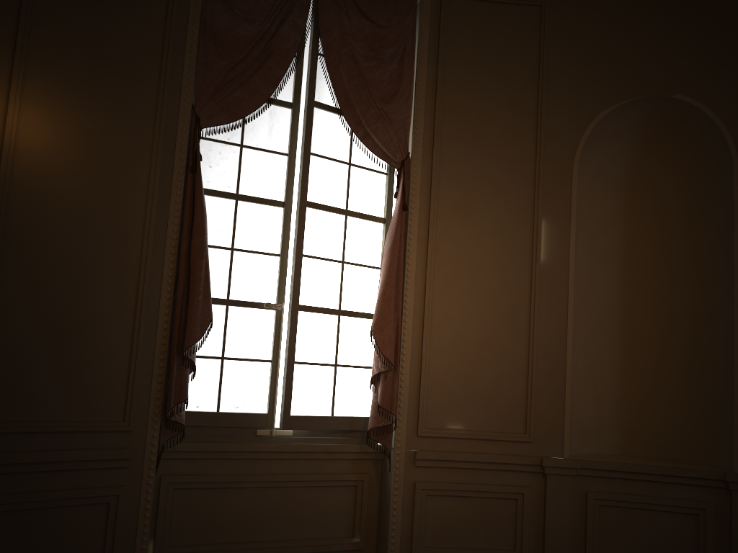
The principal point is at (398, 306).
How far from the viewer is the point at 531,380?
3851 millimetres

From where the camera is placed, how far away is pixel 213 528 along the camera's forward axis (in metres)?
3.54

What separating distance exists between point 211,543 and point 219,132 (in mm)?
2264

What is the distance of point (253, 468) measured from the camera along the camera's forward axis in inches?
144

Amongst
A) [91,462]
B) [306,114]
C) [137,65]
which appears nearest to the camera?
[91,462]

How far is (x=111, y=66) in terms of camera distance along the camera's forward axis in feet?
10.3

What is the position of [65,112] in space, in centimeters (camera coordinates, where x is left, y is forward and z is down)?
(156, 300, -91)

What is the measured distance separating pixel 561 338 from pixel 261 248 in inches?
74.1

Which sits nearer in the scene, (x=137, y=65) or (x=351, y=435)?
(x=137, y=65)

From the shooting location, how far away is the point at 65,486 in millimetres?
2939

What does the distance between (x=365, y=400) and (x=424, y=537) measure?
873mm

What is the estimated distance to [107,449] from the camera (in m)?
3.04

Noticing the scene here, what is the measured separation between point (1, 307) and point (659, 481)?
3.52 m

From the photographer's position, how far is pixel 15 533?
279 centimetres

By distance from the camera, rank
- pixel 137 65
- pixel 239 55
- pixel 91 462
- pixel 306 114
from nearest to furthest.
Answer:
pixel 91 462 < pixel 137 65 < pixel 239 55 < pixel 306 114

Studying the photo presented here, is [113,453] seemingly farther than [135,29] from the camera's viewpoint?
No

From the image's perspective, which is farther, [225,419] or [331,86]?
[331,86]

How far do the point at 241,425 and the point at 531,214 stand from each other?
2154 mm

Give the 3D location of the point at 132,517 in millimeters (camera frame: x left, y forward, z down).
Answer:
(1299, 3119, 1032)

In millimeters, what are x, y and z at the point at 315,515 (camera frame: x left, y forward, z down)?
(492, 3783, 1244)

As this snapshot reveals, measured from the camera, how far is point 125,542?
3.09m

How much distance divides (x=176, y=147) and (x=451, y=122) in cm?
166

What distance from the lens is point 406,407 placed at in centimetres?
377
